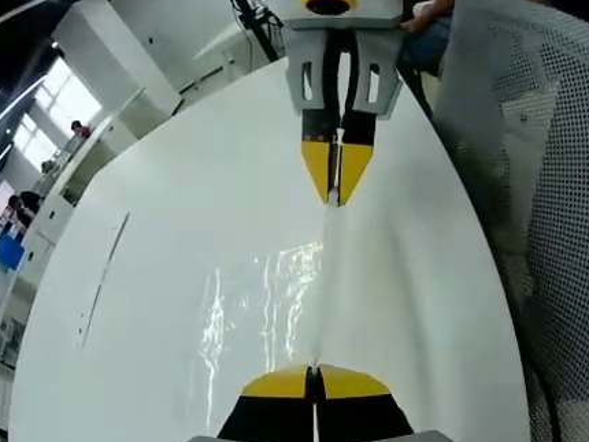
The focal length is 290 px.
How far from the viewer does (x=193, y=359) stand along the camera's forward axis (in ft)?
0.868

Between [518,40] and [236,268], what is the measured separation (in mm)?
356

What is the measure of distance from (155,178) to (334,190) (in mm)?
537

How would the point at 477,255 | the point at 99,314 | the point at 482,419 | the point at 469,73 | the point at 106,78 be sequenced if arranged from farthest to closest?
the point at 106,78, the point at 99,314, the point at 469,73, the point at 477,255, the point at 482,419

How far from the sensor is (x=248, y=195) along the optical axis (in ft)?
1.271

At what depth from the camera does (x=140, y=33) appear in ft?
12.361

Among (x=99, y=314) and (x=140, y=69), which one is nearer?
(x=99, y=314)

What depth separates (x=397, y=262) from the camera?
231 millimetres

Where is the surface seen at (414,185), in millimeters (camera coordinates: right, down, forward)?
(119, -36, 271)

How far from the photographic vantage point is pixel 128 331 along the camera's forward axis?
34.1cm

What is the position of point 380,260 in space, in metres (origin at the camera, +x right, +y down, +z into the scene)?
(0.073, 0.034, 0.241)

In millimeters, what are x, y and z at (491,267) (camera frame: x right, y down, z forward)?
(153, 35, 187)

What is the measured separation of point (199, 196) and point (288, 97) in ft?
0.844

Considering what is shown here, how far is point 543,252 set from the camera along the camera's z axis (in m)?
0.158

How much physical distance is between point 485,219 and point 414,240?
8.1 cm

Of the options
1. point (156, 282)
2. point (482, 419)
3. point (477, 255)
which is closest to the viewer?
point (482, 419)

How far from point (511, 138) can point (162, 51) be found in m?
5.474

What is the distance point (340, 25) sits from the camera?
156 millimetres

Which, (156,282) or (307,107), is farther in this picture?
(156,282)

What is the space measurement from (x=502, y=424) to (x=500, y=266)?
14.0 cm

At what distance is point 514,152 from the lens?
0.187m

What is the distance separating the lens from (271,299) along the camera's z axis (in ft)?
0.881

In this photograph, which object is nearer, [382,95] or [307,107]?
[382,95]
